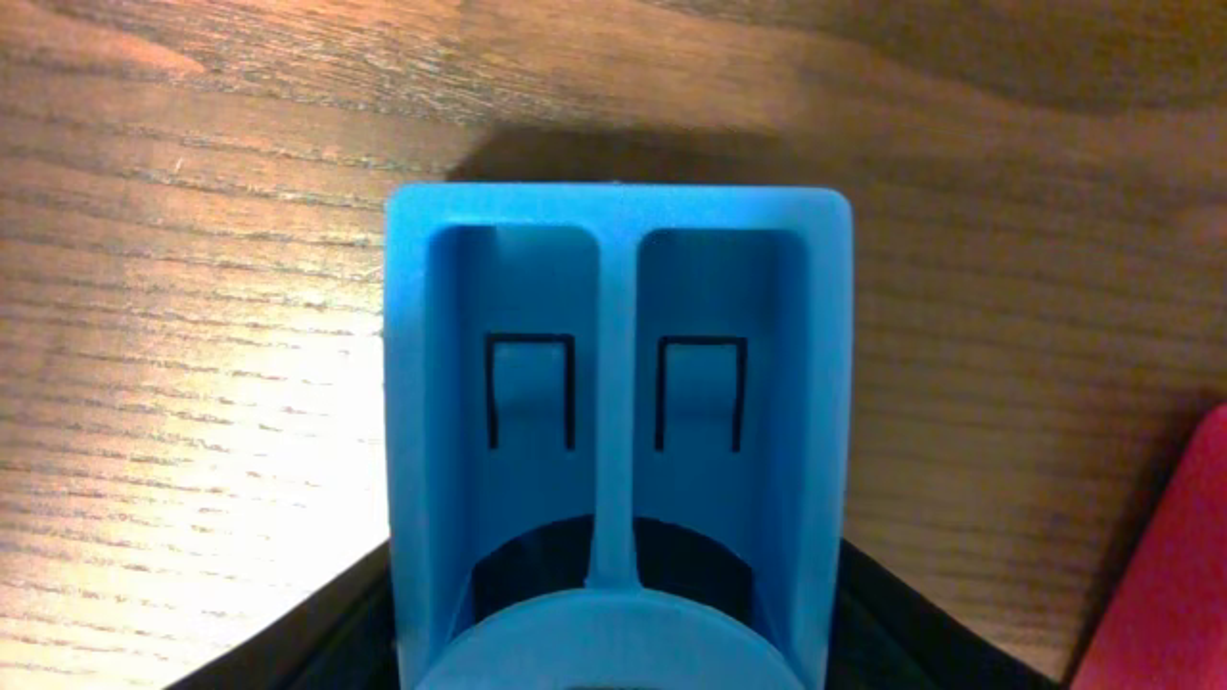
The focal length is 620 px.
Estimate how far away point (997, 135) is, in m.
0.086
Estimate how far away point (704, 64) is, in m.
0.084
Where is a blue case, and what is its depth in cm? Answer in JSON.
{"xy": [620, 315], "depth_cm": 6.9}
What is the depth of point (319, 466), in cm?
9.6
